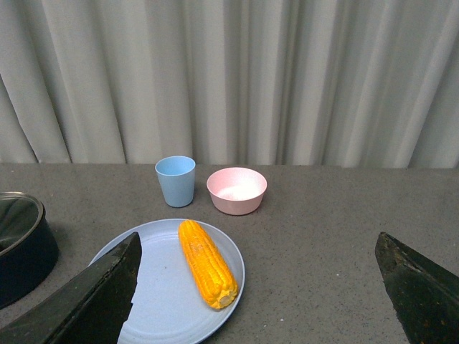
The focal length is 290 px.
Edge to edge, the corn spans 4.7 centimetres.
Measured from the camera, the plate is 39.7 centimetres away.
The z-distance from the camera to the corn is 38.5 centimetres.
